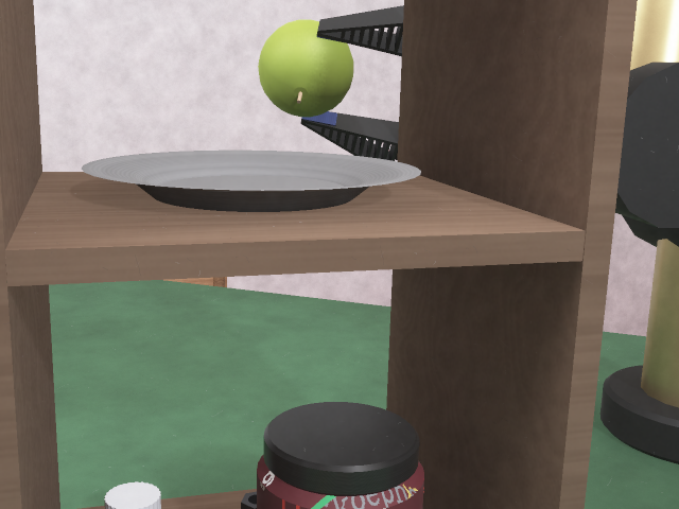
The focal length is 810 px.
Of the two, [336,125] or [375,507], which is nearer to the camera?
[375,507]

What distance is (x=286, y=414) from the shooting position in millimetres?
414

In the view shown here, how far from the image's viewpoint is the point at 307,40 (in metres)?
0.54

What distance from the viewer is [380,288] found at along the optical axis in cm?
295.1

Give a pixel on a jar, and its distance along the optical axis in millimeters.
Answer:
(340,459), 367 millimeters

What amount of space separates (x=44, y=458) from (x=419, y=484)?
18.2 centimetres

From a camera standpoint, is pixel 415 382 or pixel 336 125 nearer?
pixel 415 382

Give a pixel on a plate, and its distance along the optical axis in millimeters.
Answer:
[251,177], 426 millimeters

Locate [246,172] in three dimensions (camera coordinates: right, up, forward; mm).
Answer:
(-50, 45, 438)

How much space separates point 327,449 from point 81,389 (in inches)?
16.55

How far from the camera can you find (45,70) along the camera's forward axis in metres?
2.36

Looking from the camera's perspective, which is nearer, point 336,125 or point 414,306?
point 414,306

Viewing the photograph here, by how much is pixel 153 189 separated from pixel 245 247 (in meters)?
0.08

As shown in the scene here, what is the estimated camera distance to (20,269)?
0.871 ft

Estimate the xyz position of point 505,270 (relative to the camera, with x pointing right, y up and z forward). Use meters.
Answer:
(0.079, -0.008, 0.389)

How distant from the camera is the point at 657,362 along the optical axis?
2.154ft

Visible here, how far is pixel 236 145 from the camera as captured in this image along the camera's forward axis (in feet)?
8.64

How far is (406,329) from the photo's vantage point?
1.690 ft

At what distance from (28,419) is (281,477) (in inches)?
4.64
